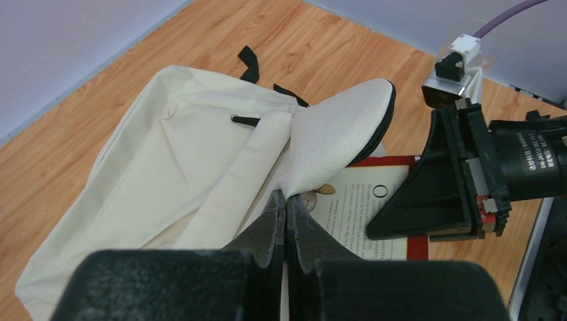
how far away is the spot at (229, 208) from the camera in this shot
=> about 33 cm
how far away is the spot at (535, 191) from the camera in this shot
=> about 20 cm
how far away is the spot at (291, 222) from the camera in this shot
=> about 10 cm
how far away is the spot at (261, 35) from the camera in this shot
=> about 55 cm
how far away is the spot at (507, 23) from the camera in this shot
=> about 46 cm
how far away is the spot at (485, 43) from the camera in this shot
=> about 50 cm
